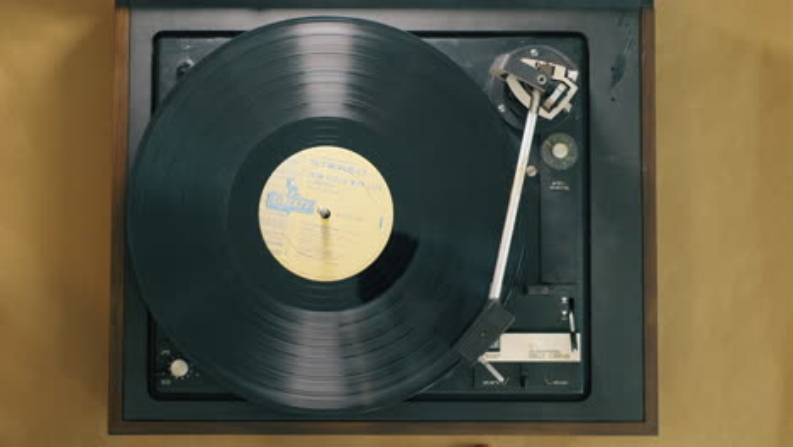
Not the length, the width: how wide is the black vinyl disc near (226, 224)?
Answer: 0.296 meters
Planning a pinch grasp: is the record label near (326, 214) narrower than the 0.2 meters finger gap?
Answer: yes
